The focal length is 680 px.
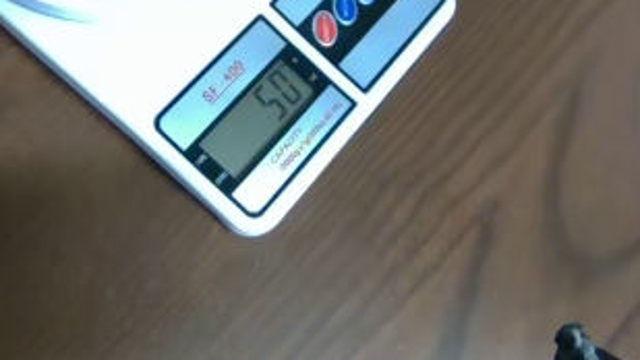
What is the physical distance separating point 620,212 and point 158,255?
0.205 metres

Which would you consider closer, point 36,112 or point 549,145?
point 36,112

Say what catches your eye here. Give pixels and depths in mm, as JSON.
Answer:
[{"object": "scale", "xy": [284, 81], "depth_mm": 274}]

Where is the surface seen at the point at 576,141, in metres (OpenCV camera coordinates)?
(0.116, -0.018, 0.323)

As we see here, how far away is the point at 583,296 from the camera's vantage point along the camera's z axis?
0.301 meters

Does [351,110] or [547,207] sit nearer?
[351,110]

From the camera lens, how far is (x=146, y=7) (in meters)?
0.251

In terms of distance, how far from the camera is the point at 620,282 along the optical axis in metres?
0.308

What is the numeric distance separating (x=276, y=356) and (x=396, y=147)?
0.103 meters

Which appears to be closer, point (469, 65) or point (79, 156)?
point (79, 156)

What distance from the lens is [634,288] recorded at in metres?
0.308

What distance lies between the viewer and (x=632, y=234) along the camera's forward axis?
31.6 centimetres

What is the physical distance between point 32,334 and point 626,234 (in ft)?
0.830

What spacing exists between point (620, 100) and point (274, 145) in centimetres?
17.6

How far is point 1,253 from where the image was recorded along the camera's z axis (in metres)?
0.244

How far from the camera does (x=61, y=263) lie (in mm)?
248

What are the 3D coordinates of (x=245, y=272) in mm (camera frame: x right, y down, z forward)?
(-30, 36, 266)

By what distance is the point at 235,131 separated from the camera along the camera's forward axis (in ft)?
0.862
